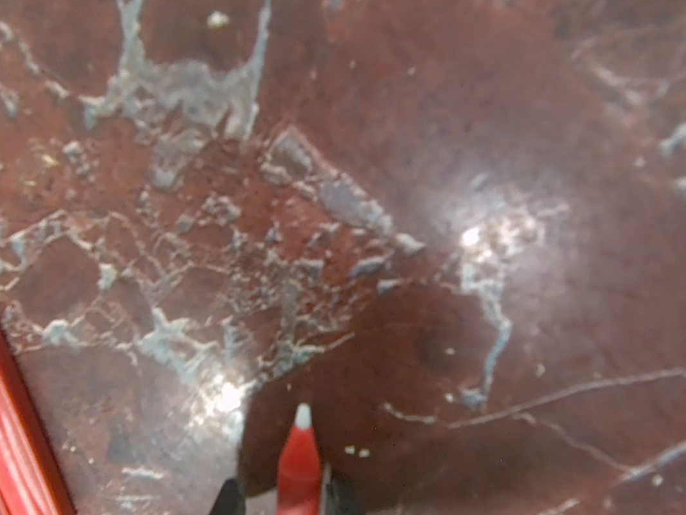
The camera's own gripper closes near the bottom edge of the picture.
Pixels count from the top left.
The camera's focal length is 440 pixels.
Quick one: fingertip distance to the red stylus @ (300,474)?
-> 1.2 centimeters
